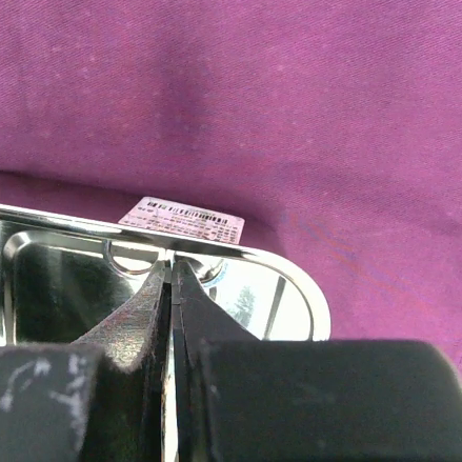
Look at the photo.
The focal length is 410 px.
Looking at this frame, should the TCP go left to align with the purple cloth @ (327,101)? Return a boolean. false
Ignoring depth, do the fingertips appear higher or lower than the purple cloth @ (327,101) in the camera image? In the camera image, the fingertips appear lower than the purple cloth @ (327,101).
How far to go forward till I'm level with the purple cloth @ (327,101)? Still 4.2 centimetres.
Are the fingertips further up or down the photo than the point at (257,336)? In the photo, the fingertips appear further up.
